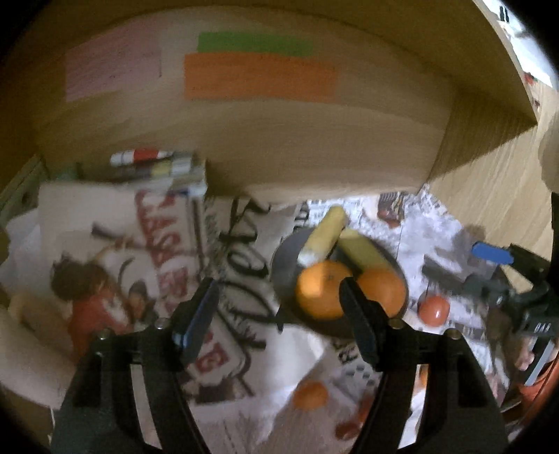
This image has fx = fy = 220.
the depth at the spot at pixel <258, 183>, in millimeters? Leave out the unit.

331

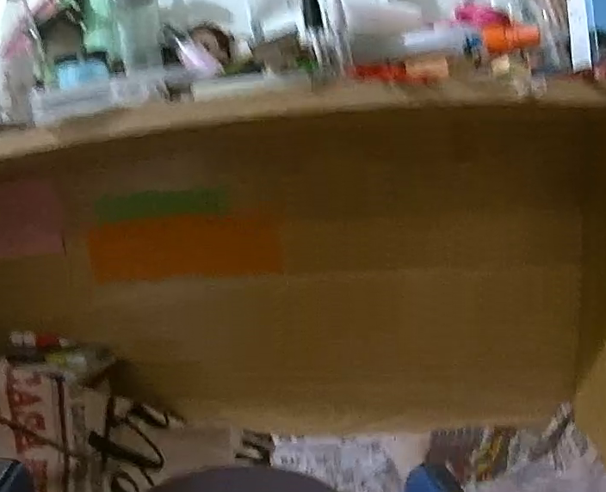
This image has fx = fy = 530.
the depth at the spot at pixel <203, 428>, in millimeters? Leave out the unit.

498

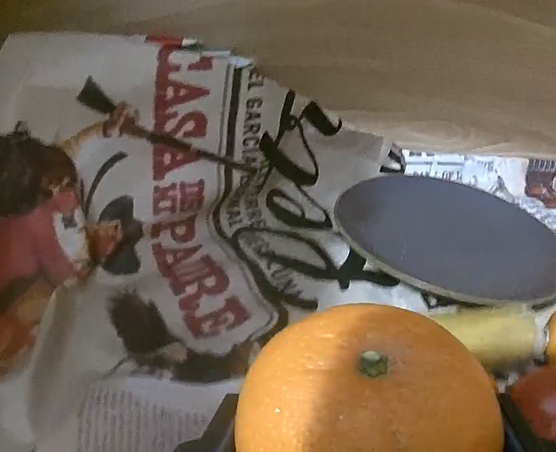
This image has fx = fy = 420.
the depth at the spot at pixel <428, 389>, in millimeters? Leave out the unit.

79

